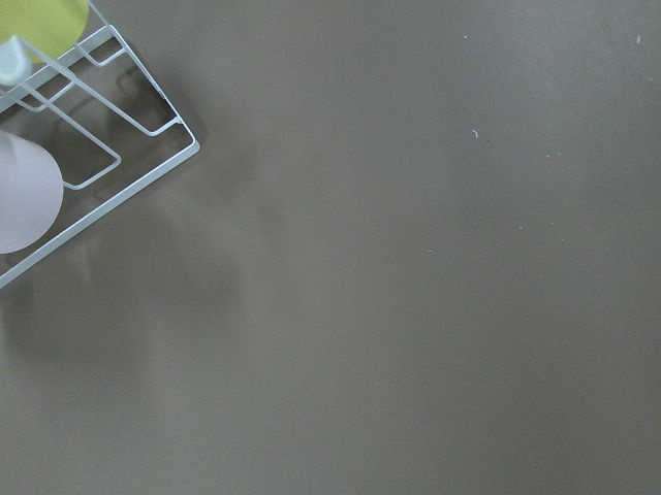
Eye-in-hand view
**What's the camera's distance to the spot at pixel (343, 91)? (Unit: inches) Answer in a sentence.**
From the lens, the spot at pixel (343, 91) is about 16 inches away.

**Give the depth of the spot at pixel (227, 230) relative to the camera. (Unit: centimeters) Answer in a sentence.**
Along the camera's viewing axis, the spot at pixel (227, 230) is 38 centimeters out.

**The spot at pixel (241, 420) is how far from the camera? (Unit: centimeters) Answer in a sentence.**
From the viewpoint of this photo, the spot at pixel (241, 420) is 36 centimeters away.

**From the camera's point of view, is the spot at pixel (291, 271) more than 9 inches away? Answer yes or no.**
Yes.

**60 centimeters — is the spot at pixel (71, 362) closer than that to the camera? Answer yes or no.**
Yes.

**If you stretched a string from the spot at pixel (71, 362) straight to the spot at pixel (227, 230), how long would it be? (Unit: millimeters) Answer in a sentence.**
In the real scene, the spot at pixel (71, 362) and the spot at pixel (227, 230) are separated by 157 millimeters, point to point.

